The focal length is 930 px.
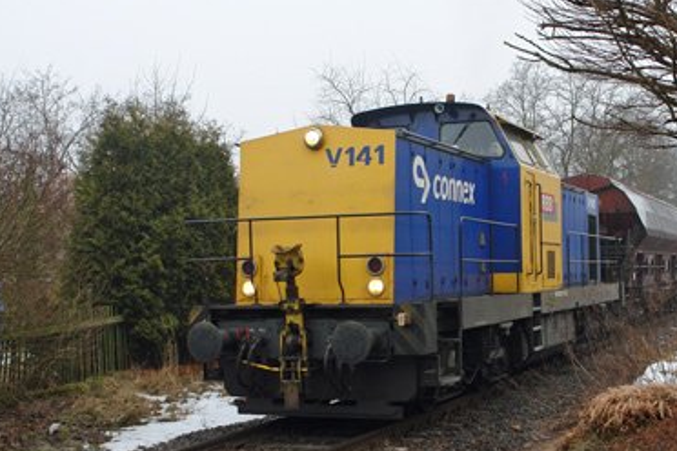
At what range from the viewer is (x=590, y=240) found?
15.8 metres

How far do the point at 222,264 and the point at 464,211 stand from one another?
5.62 meters

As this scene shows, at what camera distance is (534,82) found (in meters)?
41.7

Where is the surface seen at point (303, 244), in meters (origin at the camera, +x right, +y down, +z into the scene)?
(-0.36, 0.20, 9.76)

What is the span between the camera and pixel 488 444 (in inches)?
356

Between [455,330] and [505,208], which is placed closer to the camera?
[455,330]

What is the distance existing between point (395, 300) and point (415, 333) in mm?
473

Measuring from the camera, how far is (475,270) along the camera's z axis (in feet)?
36.7

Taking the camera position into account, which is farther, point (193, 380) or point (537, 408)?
point (193, 380)

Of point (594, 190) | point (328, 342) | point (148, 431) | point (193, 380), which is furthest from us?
point (594, 190)

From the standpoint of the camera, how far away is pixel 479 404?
11.1 m

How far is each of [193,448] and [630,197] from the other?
13.2m

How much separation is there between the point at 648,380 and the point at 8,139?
835cm

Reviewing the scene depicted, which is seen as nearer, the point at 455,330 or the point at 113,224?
the point at 455,330

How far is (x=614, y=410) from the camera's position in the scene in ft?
23.6

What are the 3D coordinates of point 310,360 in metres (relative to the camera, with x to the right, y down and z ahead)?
(-0.27, 1.34, 9.15)

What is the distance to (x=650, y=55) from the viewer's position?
4.46m

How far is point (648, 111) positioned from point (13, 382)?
326 inches

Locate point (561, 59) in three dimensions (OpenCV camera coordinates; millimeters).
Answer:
(1186, -883, 4949)

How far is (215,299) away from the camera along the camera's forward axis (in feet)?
49.6

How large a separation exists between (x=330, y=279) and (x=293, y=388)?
1.18 metres

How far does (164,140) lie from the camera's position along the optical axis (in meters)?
14.8

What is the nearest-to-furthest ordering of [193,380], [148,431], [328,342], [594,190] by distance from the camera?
[328,342]
[148,431]
[193,380]
[594,190]
